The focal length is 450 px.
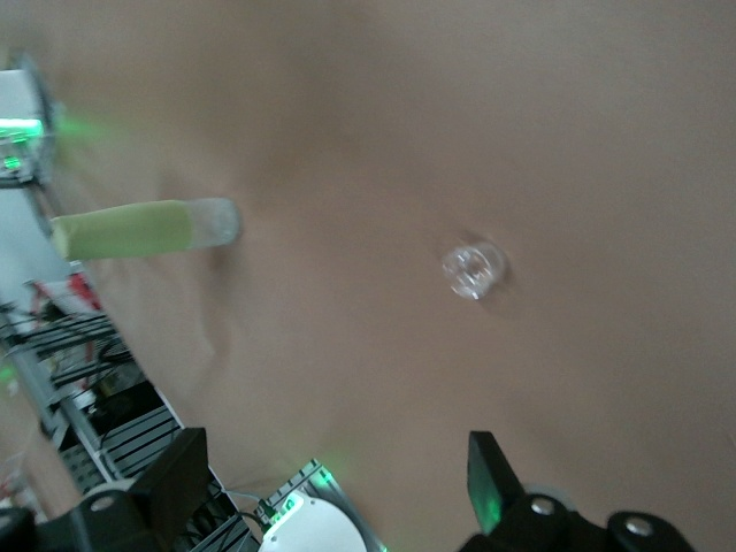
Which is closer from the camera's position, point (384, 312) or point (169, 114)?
point (384, 312)

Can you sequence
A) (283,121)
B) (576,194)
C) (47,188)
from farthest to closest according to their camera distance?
(47,188) > (283,121) > (576,194)

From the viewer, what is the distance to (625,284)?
0.413 meters

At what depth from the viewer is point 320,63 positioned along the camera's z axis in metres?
0.545

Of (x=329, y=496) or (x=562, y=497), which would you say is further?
(x=329, y=496)

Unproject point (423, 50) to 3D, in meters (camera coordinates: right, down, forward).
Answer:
(0.056, -0.243, 0.472)

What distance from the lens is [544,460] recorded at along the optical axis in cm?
48.9

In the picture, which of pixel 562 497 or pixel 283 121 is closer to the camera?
pixel 562 497

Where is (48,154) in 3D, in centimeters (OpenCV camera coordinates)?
(-69.3, -26.5, 94.8)

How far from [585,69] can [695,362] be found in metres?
0.281

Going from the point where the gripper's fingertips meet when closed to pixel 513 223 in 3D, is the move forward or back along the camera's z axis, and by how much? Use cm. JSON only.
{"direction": "forward", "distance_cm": 29.4}

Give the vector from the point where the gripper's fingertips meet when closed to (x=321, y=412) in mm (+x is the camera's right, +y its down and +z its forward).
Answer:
(-63, 140, 498)

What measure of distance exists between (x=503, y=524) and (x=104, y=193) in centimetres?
97.3

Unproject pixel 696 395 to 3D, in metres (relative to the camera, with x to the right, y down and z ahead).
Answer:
(0.295, 0.106, 0.400)

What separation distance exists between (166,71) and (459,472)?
2.399 feet

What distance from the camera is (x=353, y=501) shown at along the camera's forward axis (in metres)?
0.662

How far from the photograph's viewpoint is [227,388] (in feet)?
2.540

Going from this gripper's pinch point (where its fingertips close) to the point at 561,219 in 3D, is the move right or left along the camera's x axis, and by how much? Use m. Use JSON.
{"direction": "right", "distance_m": 0.196}

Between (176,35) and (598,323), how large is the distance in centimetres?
70.6

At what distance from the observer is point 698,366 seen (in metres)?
0.394

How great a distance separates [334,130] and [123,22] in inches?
18.69

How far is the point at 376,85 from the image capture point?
510mm

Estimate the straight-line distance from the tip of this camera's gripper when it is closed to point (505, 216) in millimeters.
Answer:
355

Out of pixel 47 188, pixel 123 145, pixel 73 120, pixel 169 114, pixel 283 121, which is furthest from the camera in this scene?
pixel 47 188

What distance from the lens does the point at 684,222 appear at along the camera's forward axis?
14.92 inches

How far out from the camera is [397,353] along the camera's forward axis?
1.862 feet

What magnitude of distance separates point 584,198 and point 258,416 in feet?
1.948
